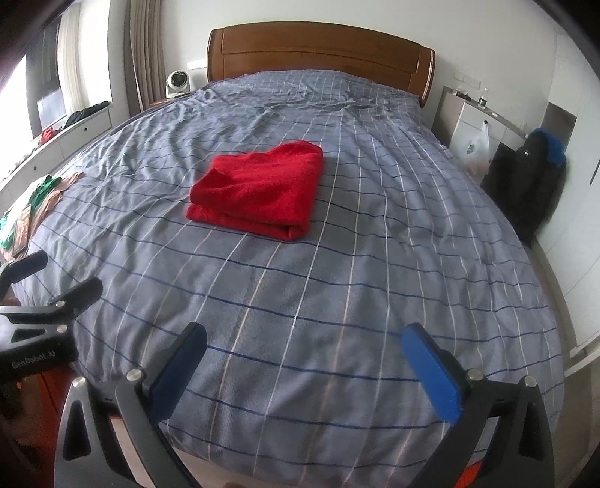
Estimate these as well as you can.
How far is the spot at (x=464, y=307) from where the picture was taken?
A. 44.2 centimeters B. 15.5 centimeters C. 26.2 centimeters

C

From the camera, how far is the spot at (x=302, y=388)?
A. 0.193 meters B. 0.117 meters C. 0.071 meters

A

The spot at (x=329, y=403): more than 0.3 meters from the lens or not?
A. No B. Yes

A

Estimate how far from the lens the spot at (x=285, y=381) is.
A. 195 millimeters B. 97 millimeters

A

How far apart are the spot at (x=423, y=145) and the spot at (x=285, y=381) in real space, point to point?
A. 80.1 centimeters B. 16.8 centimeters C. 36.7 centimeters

A

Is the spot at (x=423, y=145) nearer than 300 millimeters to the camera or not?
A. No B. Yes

A

